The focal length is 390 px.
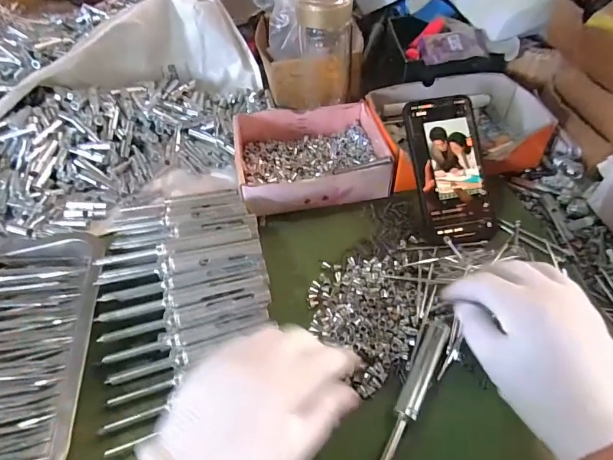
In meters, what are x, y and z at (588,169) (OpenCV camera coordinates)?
(0.331, -0.070, 0.458)

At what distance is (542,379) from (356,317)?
0.163 metres

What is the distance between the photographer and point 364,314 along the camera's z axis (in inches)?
14.60

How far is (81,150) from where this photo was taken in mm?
521

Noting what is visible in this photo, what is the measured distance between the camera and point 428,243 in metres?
0.419

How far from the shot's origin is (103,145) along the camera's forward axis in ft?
1.716

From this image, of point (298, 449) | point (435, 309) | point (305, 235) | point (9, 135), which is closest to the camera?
point (298, 449)

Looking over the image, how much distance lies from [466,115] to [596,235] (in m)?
0.184

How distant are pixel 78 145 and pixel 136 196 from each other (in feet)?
0.383

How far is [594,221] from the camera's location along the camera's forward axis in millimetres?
416

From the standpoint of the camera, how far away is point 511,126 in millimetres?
517

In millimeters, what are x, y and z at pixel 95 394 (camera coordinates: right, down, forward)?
(-184, 144, 340)

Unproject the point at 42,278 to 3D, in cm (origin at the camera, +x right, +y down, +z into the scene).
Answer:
(-28.1, 5.2, 41.6)

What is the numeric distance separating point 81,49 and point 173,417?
0.516 m

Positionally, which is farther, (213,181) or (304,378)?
(213,181)

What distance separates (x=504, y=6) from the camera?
50.6 centimetres

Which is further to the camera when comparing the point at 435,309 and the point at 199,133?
the point at 199,133

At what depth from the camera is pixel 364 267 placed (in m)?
0.406

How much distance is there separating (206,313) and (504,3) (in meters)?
0.528

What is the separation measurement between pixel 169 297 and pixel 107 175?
25.7cm

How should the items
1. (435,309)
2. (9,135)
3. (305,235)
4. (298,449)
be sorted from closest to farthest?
(298,449), (435,309), (305,235), (9,135)

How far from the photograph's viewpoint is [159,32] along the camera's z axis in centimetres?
59.8

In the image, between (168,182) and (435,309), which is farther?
(168,182)
